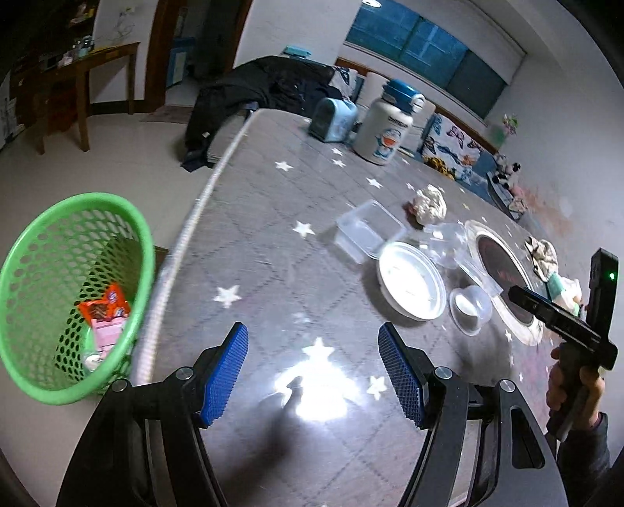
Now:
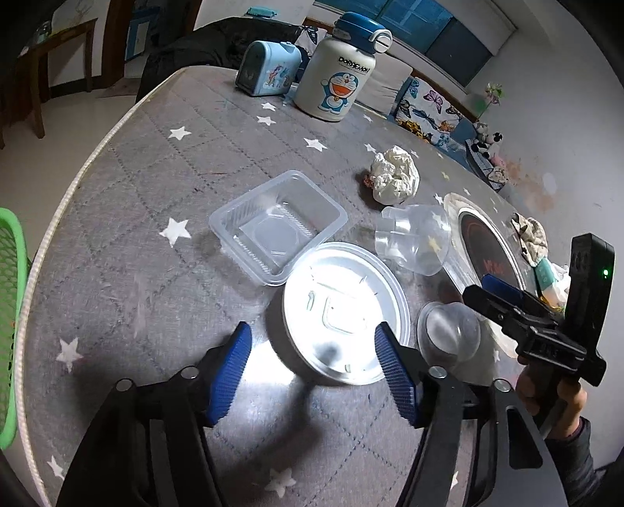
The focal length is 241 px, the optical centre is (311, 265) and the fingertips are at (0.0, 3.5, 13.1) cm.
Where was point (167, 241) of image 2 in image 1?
[299, 234]
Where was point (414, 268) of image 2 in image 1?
[445, 265]
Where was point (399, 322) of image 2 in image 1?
[438, 294]
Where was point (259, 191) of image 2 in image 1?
[353, 211]
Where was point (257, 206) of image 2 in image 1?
[350, 220]
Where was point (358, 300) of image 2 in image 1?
[413, 278]
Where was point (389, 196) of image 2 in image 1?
[427, 219]
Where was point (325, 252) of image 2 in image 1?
[395, 248]
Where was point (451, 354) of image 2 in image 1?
[473, 317]
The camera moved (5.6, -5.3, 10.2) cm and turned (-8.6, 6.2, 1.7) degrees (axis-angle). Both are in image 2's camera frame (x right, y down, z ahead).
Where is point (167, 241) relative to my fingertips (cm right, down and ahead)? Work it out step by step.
Match in image 1: (299, 234)
Lens distortion: too large to triangulate
Depth ≈ 14.0 cm
Right of the camera ≈ -9.6 cm
Down from the camera ≈ -1.6 cm
Offset = (right, down, depth) − fingertips = (-9.6, -1.6, 14.0) − (0.0, 3.5, 13.1) = (-9.6, -5.1, 0.9) cm
Between the fingers? no
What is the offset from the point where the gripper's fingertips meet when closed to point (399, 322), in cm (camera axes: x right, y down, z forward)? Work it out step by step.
Match in image 1: (438, 294)
Lens distortion: large, but it has little effect on this depth
Without the rotation = (438, 294) rotated by (8.6, -6.2, -1.7) degrees = (406, 254)
Disparity in y = 254 − 322 = -68 px
Pixels from centre = 254 − 265 = -11 px
Depth = (focal length × move down − pixels from centre × move ahead) / disparity = (241 × (-5.3) − (-11) × 10.2) / (-68) = (-1277.3 − (-112.2)) / (-68) = -1165.1 / (-68) = 17.1 cm
Right of the camera ≈ 6.7 cm
Down from the camera ≈ 4.4 cm
Offset = (right, down, depth) − fingertips = (6.7, 4.4, 17.1) − (0.0, 3.5, 13.1) = (6.7, 0.9, 4.0) cm
Between the fingers? no
